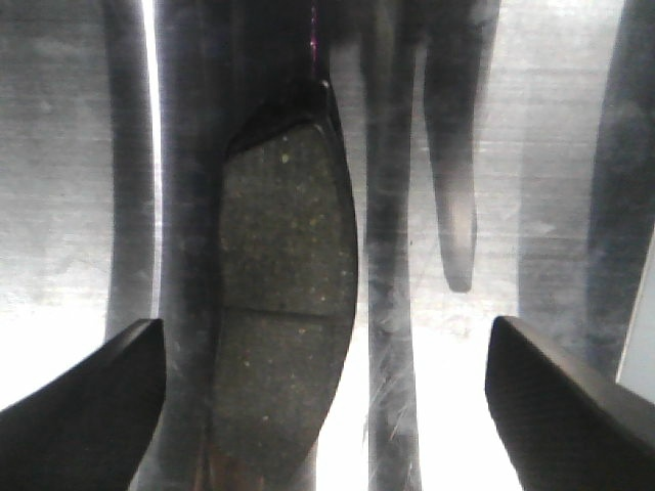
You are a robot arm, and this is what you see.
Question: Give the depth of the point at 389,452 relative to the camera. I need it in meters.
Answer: About 0.167 meters.

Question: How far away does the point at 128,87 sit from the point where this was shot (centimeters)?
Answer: 12.9 centimeters.

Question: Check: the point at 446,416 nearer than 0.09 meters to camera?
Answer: No.

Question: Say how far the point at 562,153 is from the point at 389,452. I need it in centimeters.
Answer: Around 10.7 centimeters, point to point.

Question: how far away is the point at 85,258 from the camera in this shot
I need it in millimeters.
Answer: It's 144 millimeters away.

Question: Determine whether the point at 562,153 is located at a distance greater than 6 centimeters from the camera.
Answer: Yes.

